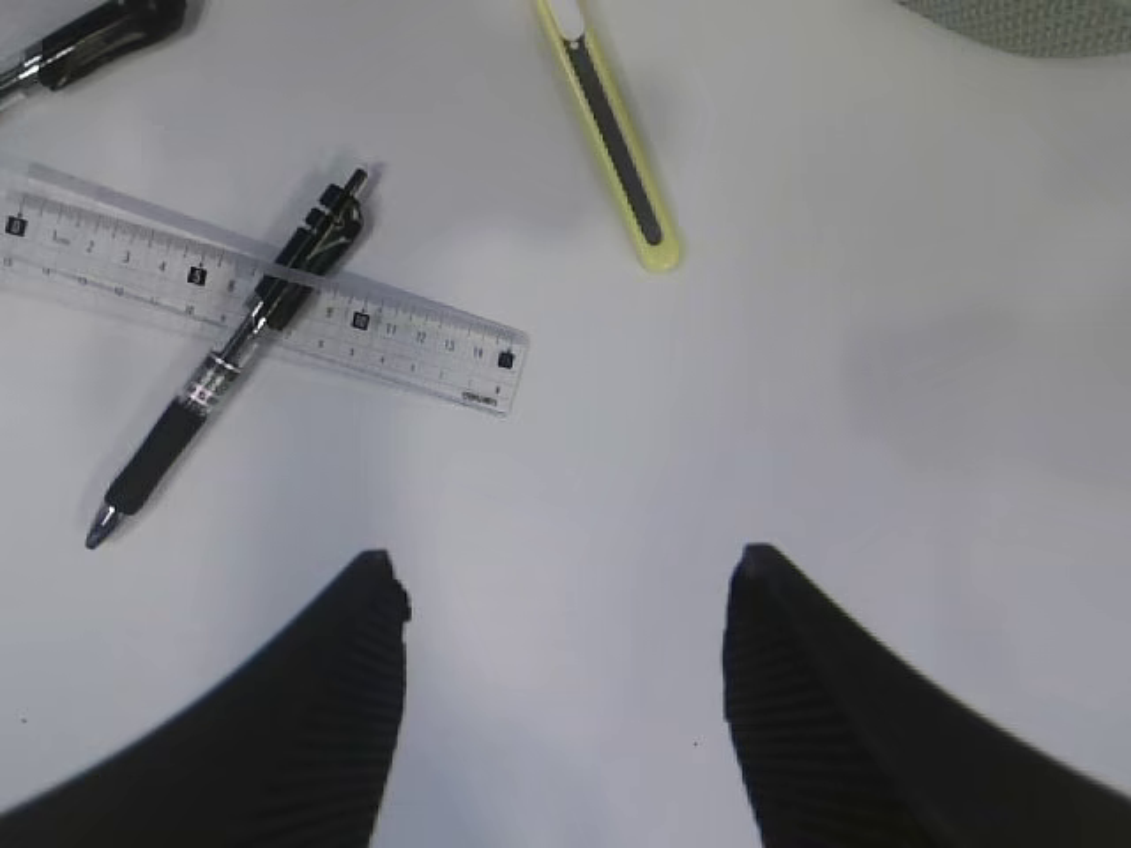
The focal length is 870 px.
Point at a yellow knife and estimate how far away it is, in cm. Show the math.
Position in the image: (610, 142)
Opposite edges: (589, 140), (632, 123)
Size in the image = √((632 − 589)² + (140 − 123)²) = 46 px
Actual size ≈ 1.5 cm
Depth = focal length × actual size / size in the image = 870 × 1.5 / 46 = 28.4 cm
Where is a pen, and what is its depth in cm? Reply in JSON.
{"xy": [232, 355], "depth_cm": 27.6}
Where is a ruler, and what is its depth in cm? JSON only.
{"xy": [265, 294], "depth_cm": 27.4}
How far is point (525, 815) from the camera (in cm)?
31.1
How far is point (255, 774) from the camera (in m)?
0.068
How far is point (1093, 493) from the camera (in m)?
0.331
